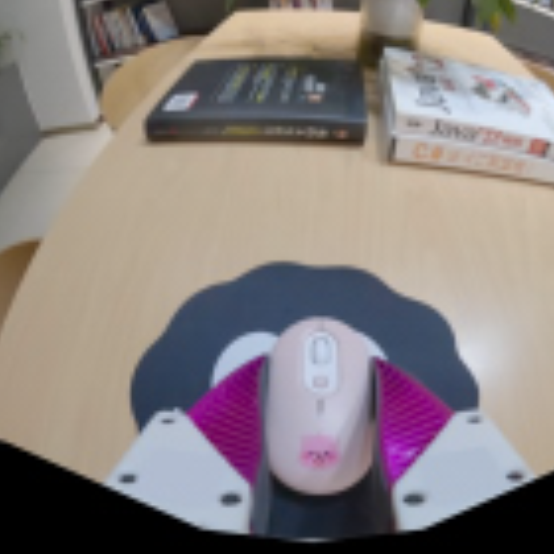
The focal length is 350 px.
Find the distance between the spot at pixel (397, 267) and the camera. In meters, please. 0.25 meters
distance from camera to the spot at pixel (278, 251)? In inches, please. 11 inches
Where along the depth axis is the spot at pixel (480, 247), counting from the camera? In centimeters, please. 25 centimeters
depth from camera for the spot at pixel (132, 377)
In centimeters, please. 21 centimeters
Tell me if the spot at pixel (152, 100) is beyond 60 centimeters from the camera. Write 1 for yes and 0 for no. 0
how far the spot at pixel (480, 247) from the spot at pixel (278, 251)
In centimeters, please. 17 centimeters
